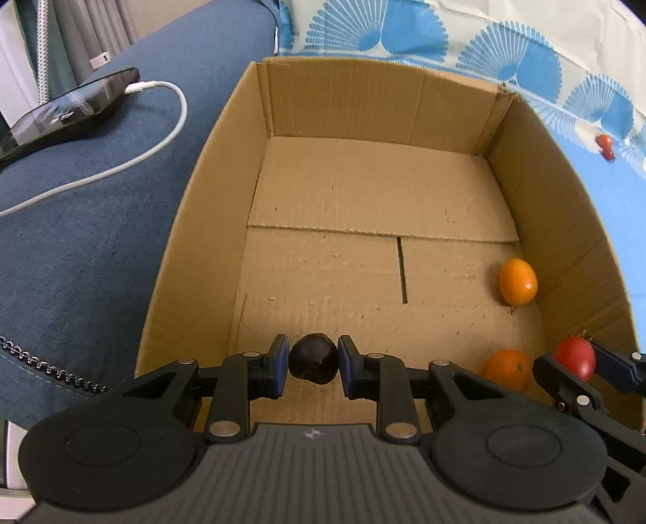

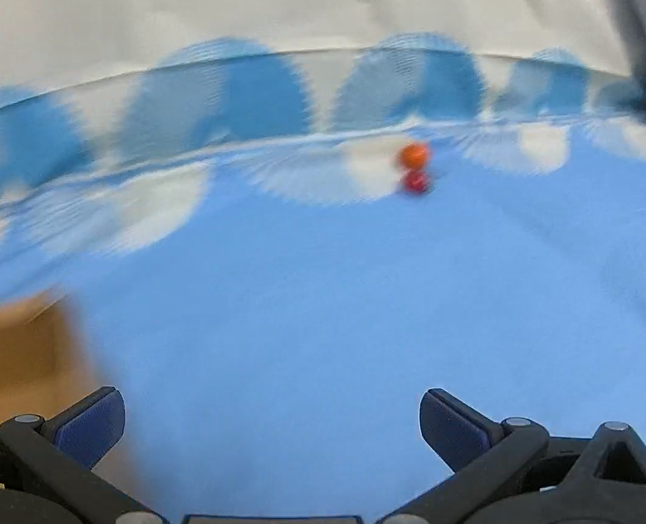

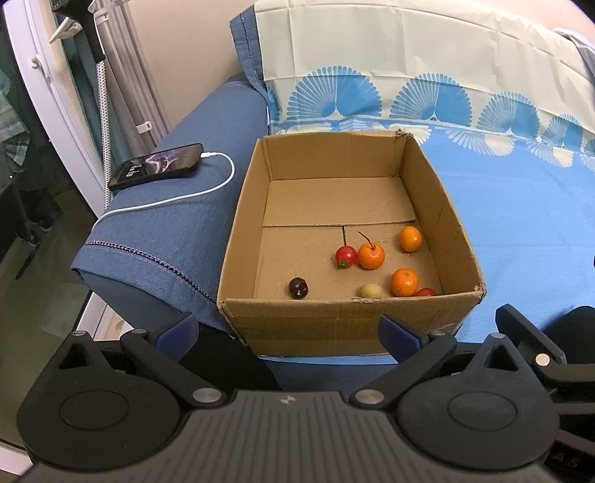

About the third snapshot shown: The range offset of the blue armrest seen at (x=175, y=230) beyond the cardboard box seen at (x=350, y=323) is 5 cm.
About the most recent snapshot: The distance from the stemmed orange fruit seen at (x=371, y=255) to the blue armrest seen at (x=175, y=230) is 26 cm.
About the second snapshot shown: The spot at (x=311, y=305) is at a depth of 45 cm.
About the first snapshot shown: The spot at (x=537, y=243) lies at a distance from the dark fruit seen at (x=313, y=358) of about 24 cm.
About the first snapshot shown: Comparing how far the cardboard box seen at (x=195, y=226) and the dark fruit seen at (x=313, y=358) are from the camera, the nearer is the dark fruit.
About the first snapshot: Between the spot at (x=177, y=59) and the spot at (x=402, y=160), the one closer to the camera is the spot at (x=177, y=59).
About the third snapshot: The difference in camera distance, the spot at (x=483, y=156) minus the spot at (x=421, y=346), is 49 cm.
